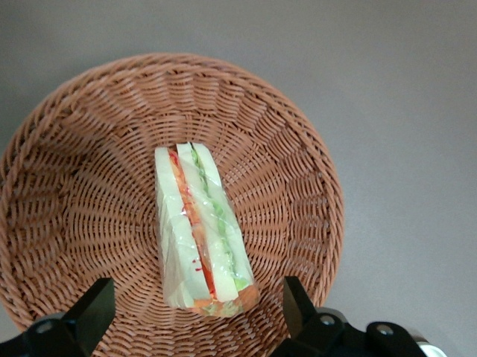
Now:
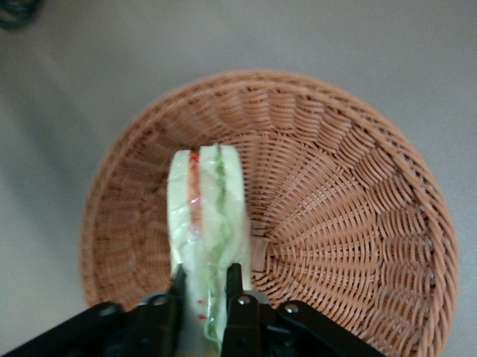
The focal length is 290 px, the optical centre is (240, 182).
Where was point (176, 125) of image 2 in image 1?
[97, 103]
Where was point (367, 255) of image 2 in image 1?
[280, 216]
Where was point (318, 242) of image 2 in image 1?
[241, 210]
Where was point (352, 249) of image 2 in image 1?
[269, 213]
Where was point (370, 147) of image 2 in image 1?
[281, 127]
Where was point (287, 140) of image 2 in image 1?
[209, 120]
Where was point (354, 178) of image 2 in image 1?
[267, 153]
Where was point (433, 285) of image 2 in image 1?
[328, 232]
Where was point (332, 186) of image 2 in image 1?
[250, 160]
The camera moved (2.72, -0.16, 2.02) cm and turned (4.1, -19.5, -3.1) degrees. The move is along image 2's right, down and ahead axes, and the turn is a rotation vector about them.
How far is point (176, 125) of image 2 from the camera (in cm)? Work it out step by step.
Match in image 1: (97, 103)
Lens distortion: small
With the camera's turn undone = (97, 103) rotated by (-4.1, 19.5, 3.1) degrees = (210, 127)
Disparity in x = 210 - 176 = 34 px
Pixels from centre = 210 - 240 = -30 px
Depth = (focal length * move right - pixels from centre * move ahead) / disparity = (290 * 2.72 - (-30) * 2.02) / 34 = (788.8 - (-60.6)) / 34 = 849.4 / 34 = 25.0 cm
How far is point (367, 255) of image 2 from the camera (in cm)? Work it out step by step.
Match in image 1: (280, 216)
Lens distortion: small
With the camera's turn undone = (280, 216) rotated by (-4.1, 19.5, 3.1) degrees = (388, 248)
Disparity in x = 388 - 367 = 21 px
Pixels from centre = 388 - 240 = 148 px
Depth = (focal length * move right - pixels from centre * move ahead) / disparity = (290 * 2.72 - 148 * 2.02) / 21 = (788.8 - 298.96) / 21 = 489.84 / 21 = 23.3 cm
